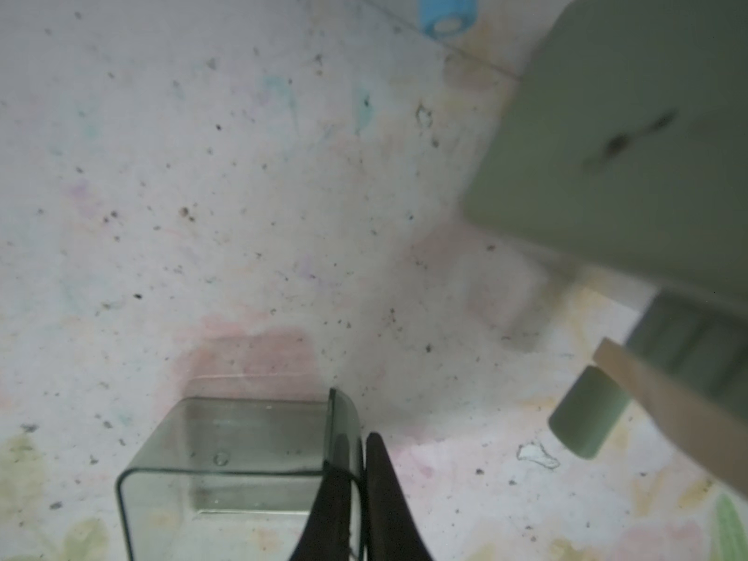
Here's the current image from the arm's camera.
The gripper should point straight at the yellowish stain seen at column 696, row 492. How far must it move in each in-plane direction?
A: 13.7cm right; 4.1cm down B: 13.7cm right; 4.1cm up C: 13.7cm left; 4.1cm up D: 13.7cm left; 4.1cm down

A

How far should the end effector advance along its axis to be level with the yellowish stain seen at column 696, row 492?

1.5cm

